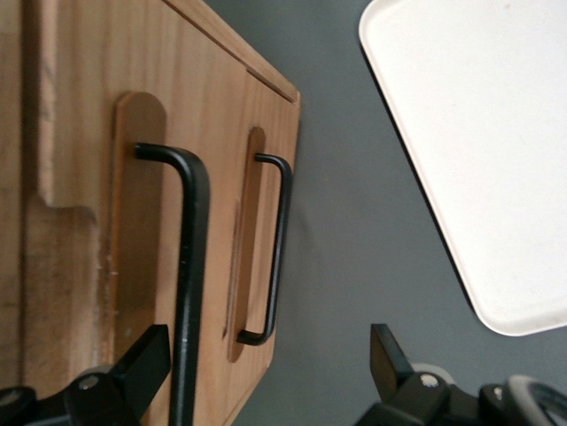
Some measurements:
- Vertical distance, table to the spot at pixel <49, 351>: 32.3 cm
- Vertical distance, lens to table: 41.0 cm
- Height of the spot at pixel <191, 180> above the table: 29.3 cm
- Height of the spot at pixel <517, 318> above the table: 0.0 cm
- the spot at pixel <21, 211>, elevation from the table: 33.3 cm
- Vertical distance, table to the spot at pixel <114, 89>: 30.1 cm
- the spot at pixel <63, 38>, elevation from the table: 32.3 cm
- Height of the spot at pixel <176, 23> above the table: 26.2 cm
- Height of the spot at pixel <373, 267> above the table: 0.0 cm
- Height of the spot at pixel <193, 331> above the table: 29.1 cm
